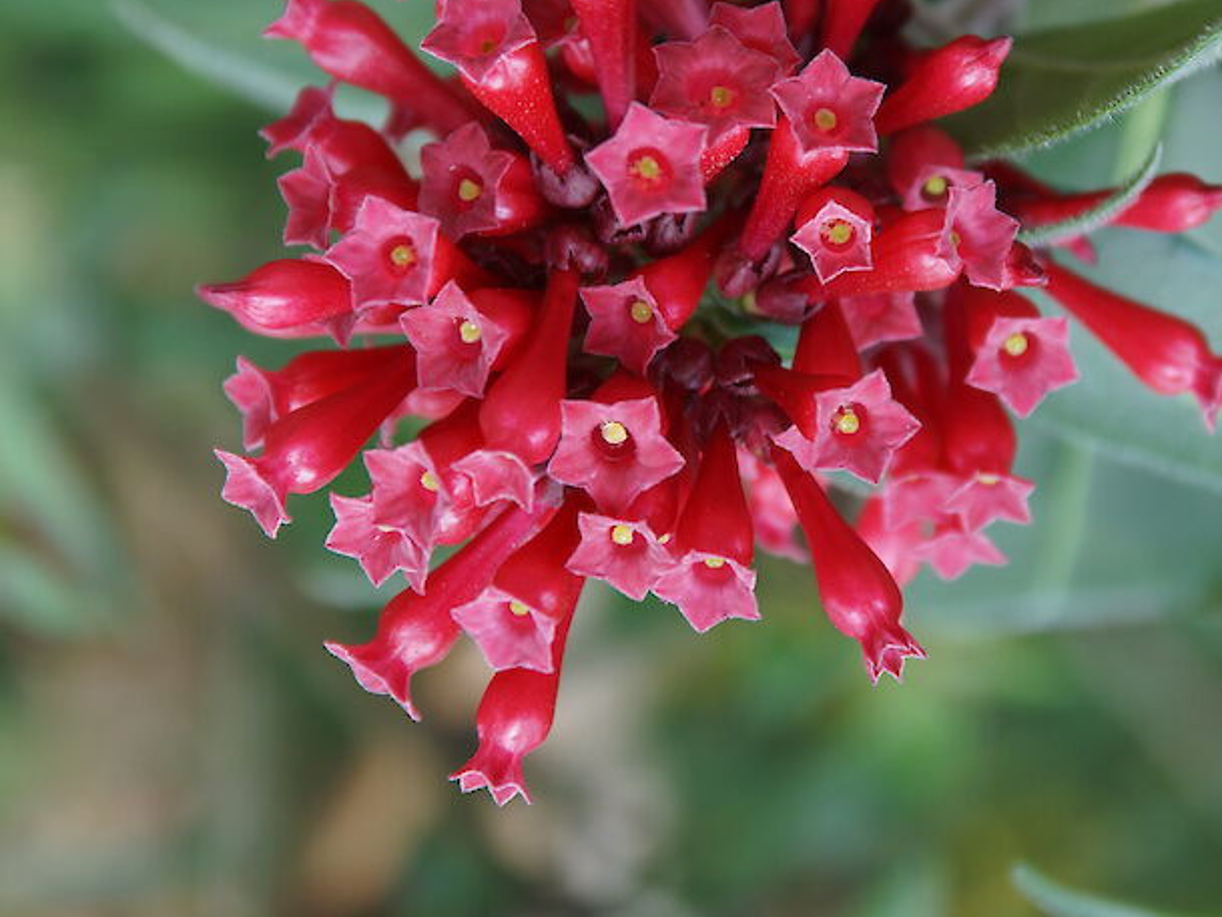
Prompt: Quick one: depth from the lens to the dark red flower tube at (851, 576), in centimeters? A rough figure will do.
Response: 20

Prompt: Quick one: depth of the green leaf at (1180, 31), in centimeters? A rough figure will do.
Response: 19

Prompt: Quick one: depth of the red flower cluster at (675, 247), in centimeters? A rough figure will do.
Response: 20

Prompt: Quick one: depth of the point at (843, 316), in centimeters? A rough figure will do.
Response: 20

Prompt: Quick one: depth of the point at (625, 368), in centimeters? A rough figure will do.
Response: 20

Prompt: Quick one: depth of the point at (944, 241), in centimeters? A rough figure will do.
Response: 19

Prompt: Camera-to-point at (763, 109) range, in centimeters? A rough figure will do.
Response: 19

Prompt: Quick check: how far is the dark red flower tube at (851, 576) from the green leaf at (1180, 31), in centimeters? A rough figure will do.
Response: 5

